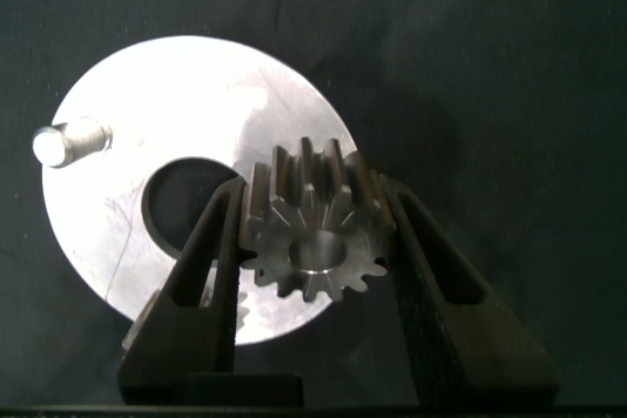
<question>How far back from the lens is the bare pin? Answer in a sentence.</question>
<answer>In this image, the depth of the bare pin is roughly 5.0 inches.</answer>
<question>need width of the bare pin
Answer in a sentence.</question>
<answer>Measured across, the bare pin comes to 0.5 inches.</answer>
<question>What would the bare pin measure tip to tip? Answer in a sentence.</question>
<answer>End to end, the bare pin spans about 1.2 inches.</answer>
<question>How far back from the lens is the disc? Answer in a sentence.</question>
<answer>The depth of the disc is 5.7 inches.</answer>
